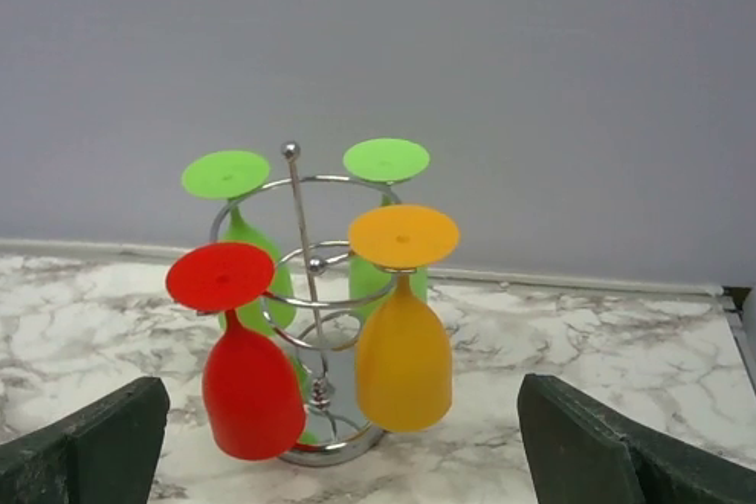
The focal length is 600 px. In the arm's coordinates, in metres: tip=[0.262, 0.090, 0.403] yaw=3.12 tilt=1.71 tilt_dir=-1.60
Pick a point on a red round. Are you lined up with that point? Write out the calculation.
Red round: pixel (219, 278)
Spot straight below the gripper: below the image
Error right in the image: about -0.102 m
Error up in the image: about 0.228 m
Image right, in the arm's axes = (cos(yaw), sin(yaw)) = (cos(3.12), sin(3.12)) = (-1.000, 0.022)
Image up, in the arm's axes = (-sin(yaw), cos(yaw)) = (-0.022, -1.000)
Move = error right * image right + error up * image up = -0.102 * (-1.000, 0.022) + 0.228 * (-0.022, -1.000) = (0.097, -0.230) m
New position = tip + move = (0.262, 0.090) + (0.097, -0.230) = (0.359, -0.140) m
Distance to move = sqrt(0.097^2 + (-0.230)^2) = 0.250 m
Lined up (within 0.02 m)? 0.250 >= 0.02, so no
